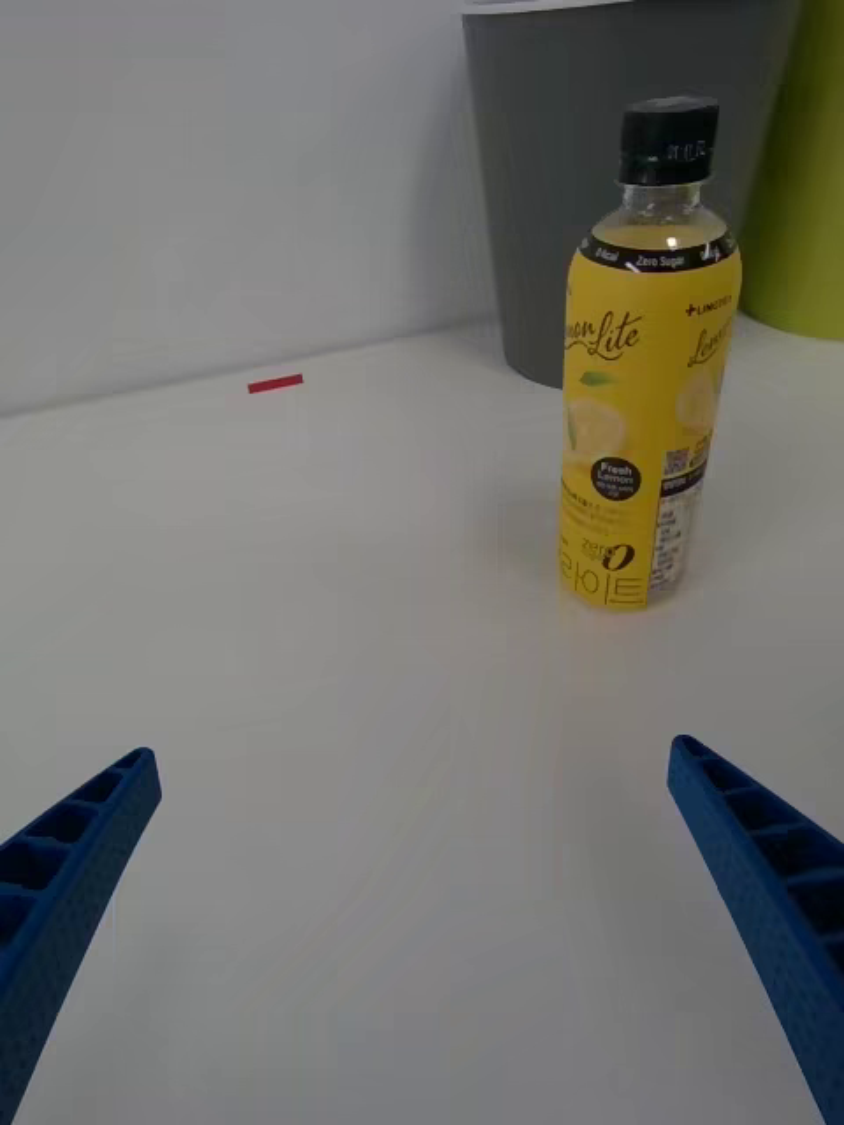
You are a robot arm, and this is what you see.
### Can you estimate how wide the bottle actually is in cm? Round it. Don't use digits.
Six centimetres.

### Whats the length of the bottle
(in cm) Round it. Don't use digits.
Twenty-one centimetres.

